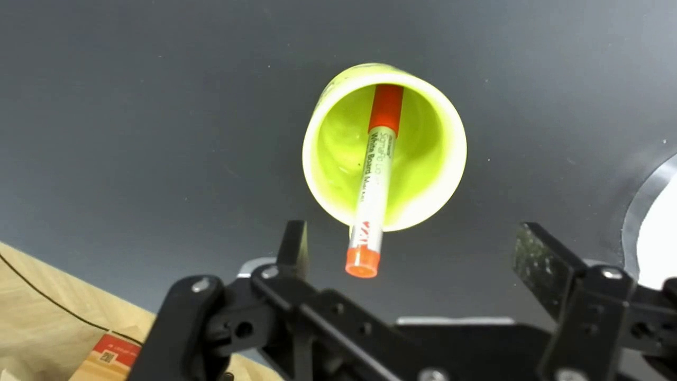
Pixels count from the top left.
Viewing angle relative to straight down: 23 degrees
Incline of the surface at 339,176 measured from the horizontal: 89 degrees
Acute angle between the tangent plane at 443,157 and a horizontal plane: 87 degrees
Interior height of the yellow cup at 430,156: 9 cm
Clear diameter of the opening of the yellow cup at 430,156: 8 cm
